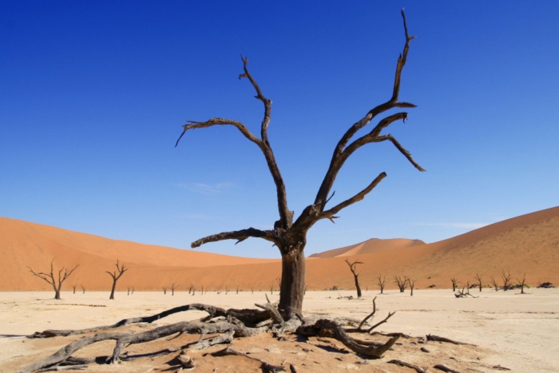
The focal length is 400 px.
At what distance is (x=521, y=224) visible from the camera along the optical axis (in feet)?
198

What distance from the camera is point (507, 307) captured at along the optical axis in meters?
16.5

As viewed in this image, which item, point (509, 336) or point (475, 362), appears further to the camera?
point (509, 336)

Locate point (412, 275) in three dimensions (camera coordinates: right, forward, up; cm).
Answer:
(1669, 5062, -1123)

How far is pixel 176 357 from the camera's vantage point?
4598 millimetres

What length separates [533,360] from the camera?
602cm

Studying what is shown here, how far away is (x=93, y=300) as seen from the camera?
2319cm

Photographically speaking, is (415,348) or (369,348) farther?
(415,348)

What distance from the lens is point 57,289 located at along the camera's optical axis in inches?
959

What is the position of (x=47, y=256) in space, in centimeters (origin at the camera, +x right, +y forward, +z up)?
(-3242, 5616, -970)

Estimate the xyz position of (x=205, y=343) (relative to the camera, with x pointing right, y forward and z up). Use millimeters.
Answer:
(-929, 5082, -1978)

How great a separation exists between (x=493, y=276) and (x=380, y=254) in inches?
957

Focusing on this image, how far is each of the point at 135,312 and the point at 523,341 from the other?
12.2 metres

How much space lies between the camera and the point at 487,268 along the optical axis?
4634 centimetres

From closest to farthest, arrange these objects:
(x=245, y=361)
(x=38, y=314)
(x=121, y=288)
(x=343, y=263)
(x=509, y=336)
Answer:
(x=245, y=361)
(x=509, y=336)
(x=38, y=314)
(x=121, y=288)
(x=343, y=263)

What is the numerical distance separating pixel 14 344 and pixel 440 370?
7201mm

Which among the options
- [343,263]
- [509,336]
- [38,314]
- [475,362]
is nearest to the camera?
[475,362]

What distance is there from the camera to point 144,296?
3033cm

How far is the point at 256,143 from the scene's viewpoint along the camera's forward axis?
22.7 ft

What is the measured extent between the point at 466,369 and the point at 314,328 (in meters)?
2.09

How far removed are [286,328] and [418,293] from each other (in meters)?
28.1

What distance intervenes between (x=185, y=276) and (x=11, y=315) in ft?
149

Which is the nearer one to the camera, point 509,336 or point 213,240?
point 213,240
